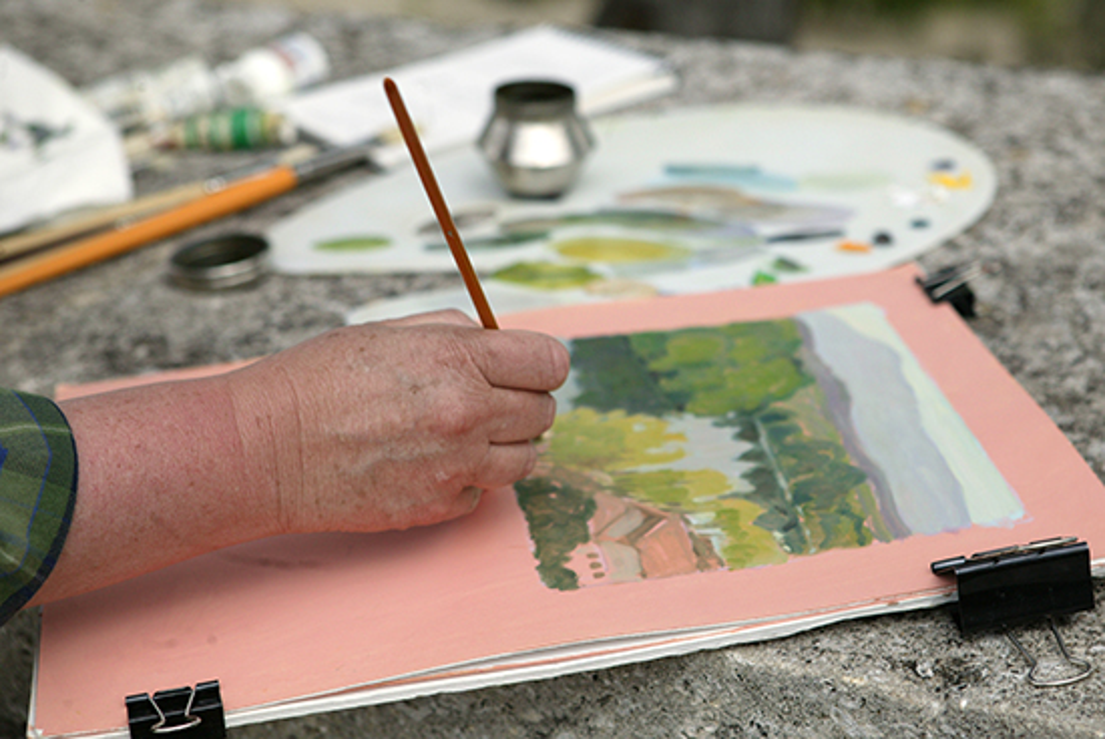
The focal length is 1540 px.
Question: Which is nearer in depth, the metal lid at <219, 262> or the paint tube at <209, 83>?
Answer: the metal lid

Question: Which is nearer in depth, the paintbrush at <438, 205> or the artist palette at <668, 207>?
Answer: the paintbrush

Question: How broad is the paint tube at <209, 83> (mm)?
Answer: about 31 mm

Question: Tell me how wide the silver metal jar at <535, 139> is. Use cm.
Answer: about 5.7 cm

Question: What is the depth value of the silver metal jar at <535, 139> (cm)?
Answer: about 76.4 cm

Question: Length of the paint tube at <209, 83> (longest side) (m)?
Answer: about 0.139 m

